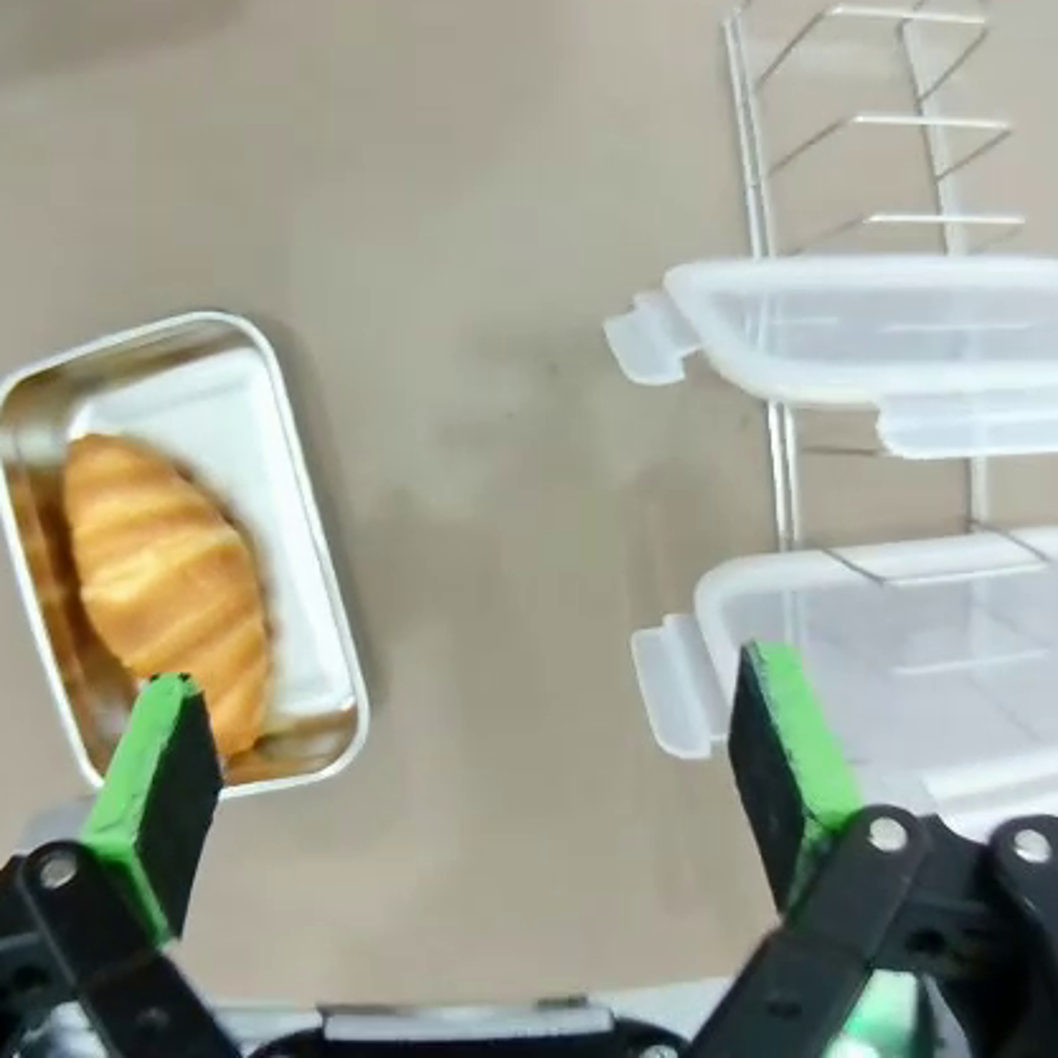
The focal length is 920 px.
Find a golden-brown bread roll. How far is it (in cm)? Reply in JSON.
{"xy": [171, 600], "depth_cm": 34.6}
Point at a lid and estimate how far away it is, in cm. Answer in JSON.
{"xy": [1000, 676], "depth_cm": 26.5}
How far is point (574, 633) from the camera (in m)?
0.383
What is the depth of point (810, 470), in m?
0.370
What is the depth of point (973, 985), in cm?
8.2
